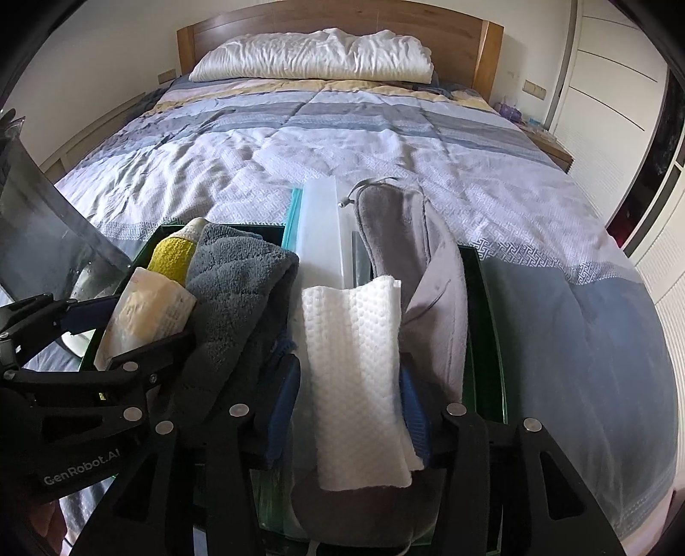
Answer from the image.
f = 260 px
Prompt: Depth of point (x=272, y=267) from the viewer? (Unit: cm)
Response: Close to 14.5cm.

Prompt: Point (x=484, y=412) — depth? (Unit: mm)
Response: Around 141mm.

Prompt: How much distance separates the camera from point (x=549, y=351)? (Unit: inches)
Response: Its depth is about 6.7in.

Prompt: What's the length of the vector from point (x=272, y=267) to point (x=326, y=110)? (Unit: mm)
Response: Estimated: 564mm.

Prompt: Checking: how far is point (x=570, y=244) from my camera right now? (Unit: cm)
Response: Close to 25.9cm.

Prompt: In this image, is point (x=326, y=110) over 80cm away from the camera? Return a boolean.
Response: False

